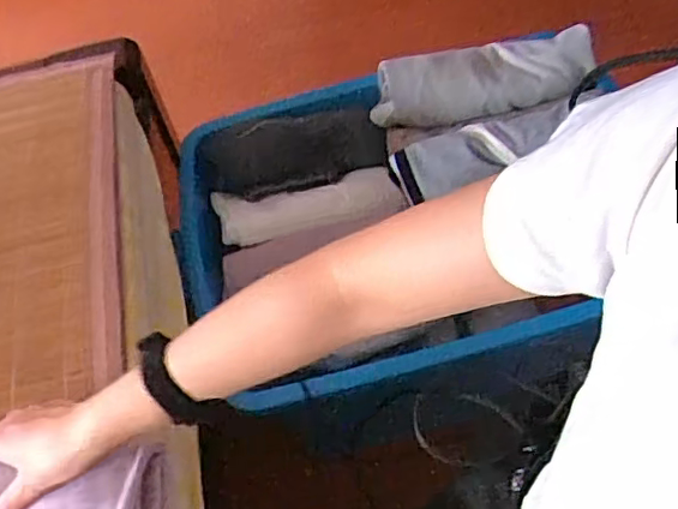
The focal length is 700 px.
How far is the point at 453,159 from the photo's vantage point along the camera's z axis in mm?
814

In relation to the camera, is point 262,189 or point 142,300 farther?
point 262,189

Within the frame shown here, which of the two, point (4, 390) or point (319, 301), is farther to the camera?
point (4, 390)

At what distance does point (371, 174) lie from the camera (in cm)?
93.7

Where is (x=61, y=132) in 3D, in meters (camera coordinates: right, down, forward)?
(-0.311, -0.137, 0.785)

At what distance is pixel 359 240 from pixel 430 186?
379 millimetres

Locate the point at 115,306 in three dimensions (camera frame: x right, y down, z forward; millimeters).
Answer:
(-218, 51, 682)

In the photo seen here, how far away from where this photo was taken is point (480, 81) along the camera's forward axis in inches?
34.63

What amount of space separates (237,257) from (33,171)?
24.9cm

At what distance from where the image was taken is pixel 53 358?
635 mm

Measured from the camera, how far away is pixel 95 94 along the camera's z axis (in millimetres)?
811

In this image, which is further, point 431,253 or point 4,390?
point 4,390

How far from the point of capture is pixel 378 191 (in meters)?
0.910

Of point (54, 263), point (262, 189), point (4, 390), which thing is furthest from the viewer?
point (262, 189)

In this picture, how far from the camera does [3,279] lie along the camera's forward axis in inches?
26.98

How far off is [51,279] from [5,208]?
0.114m

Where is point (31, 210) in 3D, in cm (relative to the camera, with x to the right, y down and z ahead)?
(-32.0, -4.6, 72.9)

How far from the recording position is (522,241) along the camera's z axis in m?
0.348

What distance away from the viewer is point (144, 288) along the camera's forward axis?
0.717 metres

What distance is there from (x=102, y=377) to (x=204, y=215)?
34.4cm

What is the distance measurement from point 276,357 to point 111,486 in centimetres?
18.3

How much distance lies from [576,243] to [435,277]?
102 mm

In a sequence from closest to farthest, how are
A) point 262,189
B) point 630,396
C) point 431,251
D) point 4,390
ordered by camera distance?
1. point 630,396
2. point 431,251
3. point 4,390
4. point 262,189
